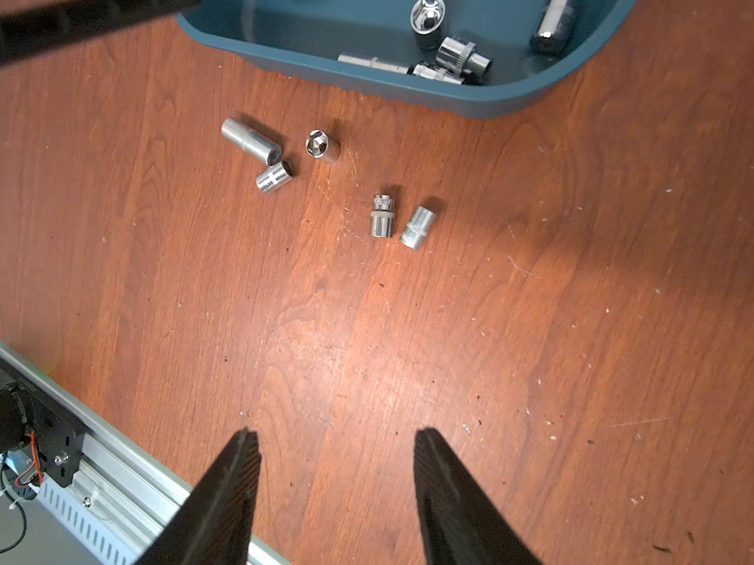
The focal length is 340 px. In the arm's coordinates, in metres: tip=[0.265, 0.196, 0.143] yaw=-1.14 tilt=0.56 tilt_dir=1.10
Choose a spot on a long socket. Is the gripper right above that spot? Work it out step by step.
Long socket: at (252, 142)
Where the gripper would land: (417, 337)
Gap right in the image ~ -0.119 m
Gap up in the image ~ 0.125 m
Image right, in the arm's axes = (cos(yaw), sin(yaw)) = (cos(-1.14), sin(-1.14)) = (0.418, -0.909)
Image up, in the arm's axes = (-sin(yaw), cos(yaw)) = (0.909, 0.418)
Move = gap right * image right + gap up * image up = -0.119 * (0.418, -0.909) + 0.125 * (0.909, 0.418) = (0.064, 0.160) m
Goal = tip + move = (0.265, 0.196) + (0.064, 0.160) = (0.329, 0.356) m
Length of the move = sqrt(0.064**2 + 0.160**2) = 0.172 m
Lined up (within 0.02 m)? 0.172 >= 0.02, so no
